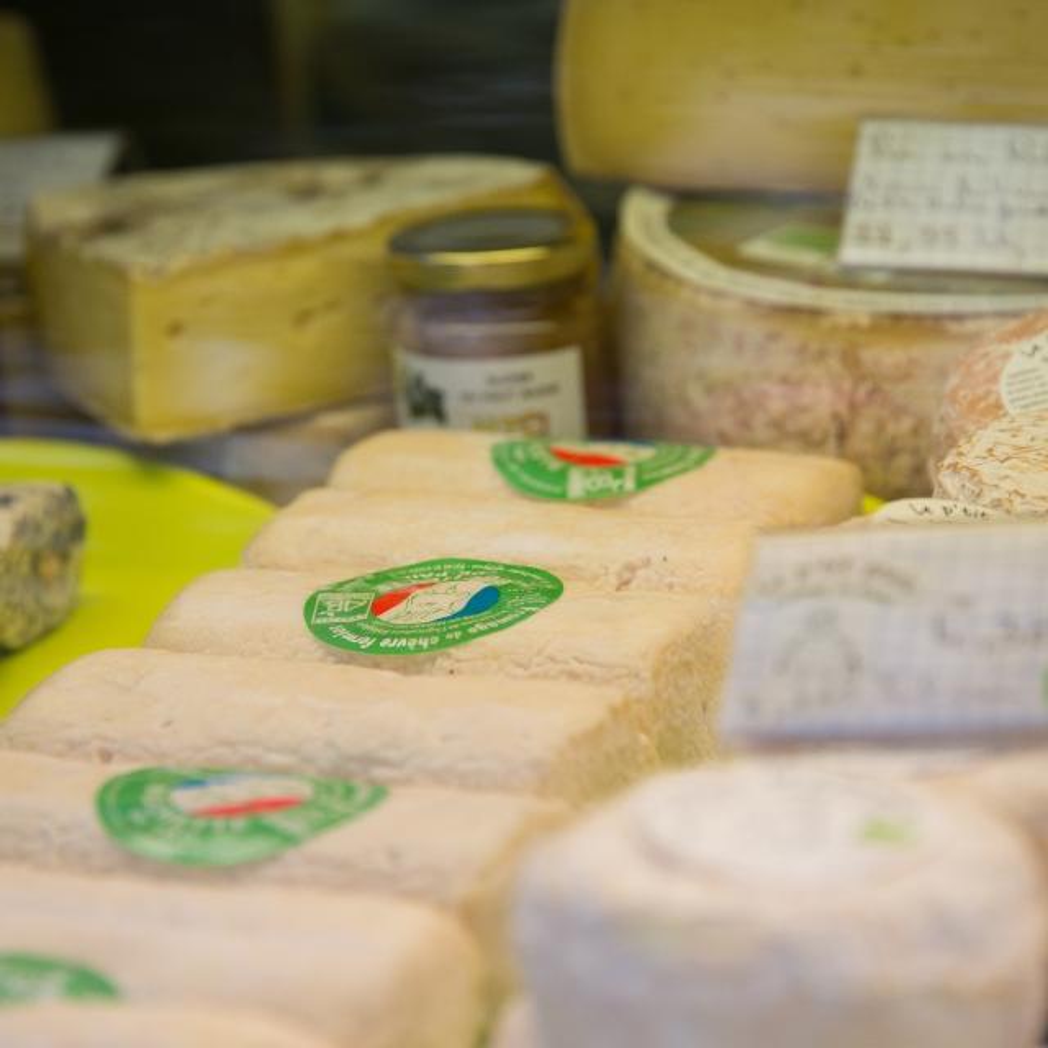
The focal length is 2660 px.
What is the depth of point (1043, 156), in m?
0.829
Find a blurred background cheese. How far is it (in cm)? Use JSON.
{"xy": [241, 284], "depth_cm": 89.0}
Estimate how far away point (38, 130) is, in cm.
108.4
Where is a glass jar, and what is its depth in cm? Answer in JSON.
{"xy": [496, 323], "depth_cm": 83.1}
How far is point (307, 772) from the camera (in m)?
0.617
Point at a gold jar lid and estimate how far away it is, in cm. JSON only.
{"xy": [492, 249], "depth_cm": 83.4}
